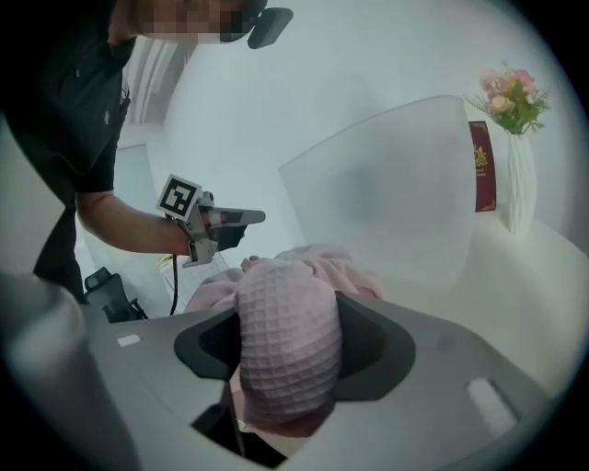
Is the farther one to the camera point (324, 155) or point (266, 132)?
point (266, 132)

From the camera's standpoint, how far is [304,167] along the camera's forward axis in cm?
55.6

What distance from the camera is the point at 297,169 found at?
575 millimetres

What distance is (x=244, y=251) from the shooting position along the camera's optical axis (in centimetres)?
110.5

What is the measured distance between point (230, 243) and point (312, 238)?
17.61 inches

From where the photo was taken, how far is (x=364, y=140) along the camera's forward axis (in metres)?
0.395

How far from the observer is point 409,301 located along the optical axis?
0.526 metres

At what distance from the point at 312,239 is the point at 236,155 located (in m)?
0.654

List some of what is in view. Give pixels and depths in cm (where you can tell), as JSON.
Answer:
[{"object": "cloth", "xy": [285, 313]}, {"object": "red booklet", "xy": [482, 166]}, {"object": "pale translucent basket", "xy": [377, 193], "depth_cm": 44.8}]

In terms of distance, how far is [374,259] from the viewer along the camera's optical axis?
0.554 m

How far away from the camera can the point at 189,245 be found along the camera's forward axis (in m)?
0.232

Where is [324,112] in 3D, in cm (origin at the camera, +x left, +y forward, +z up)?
(-11.0, 41.5, 46.0)

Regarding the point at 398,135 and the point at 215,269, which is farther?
the point at 215,269

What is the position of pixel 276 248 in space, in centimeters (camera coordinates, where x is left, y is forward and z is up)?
(11.7, 86.6, -8.5)

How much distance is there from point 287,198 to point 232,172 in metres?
0.446

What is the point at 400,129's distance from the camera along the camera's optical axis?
31.8cm

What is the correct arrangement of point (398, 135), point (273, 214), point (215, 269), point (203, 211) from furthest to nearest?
point (215, 269) > point (273, 214) > point (398, 135) > point (203, 211)

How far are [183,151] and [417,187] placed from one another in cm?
183.3
